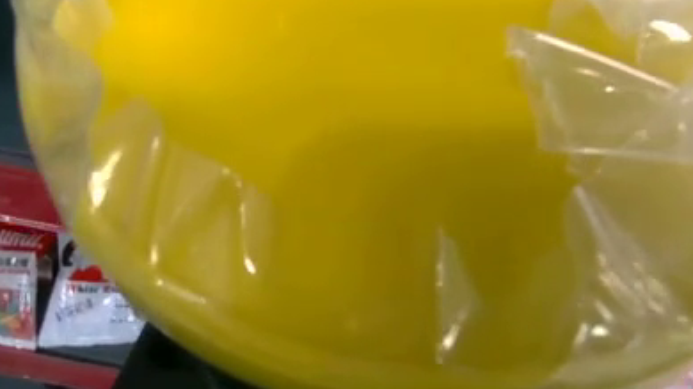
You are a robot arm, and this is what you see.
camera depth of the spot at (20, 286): 70 cm
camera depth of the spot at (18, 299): 70 cm
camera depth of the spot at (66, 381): 70 cm
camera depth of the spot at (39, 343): 69 cm
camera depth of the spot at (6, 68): 39 cm
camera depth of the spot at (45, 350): 69 cm
